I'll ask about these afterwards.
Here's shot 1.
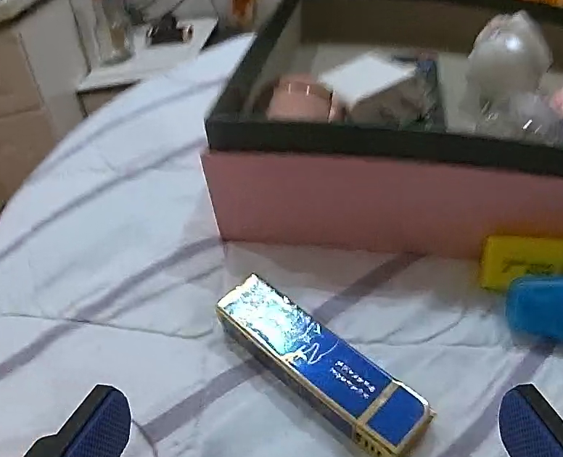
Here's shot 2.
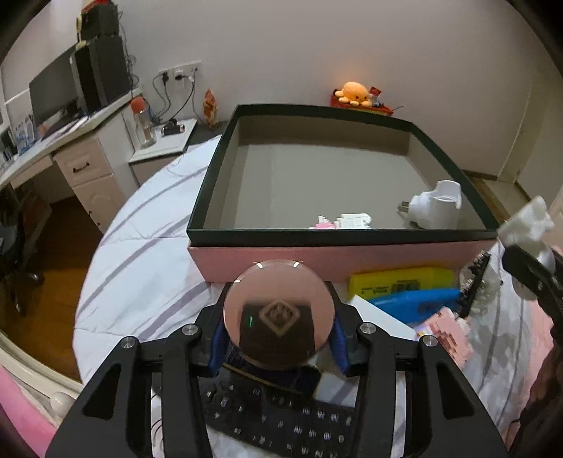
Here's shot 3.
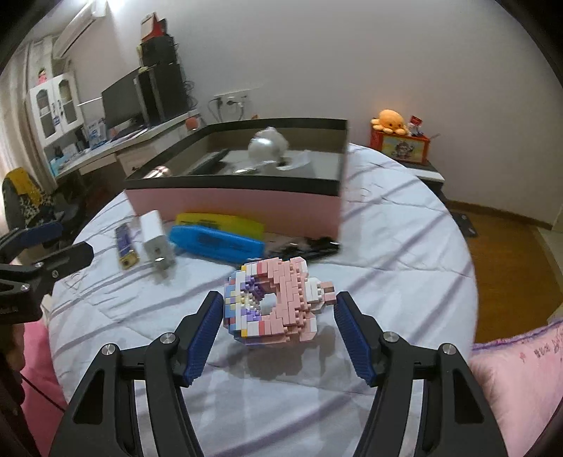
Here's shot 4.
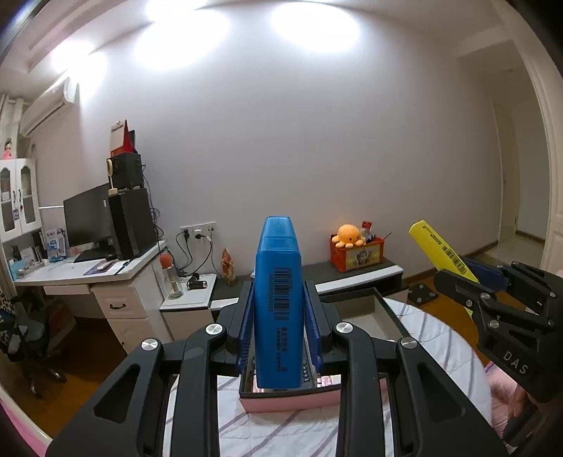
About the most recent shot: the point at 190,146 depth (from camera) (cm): 119.6
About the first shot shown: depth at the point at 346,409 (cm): 11.9
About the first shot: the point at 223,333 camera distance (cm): 15.4
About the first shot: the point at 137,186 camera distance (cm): 21.7
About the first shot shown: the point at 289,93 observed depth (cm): 18.8
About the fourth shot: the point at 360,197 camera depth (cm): 140.4
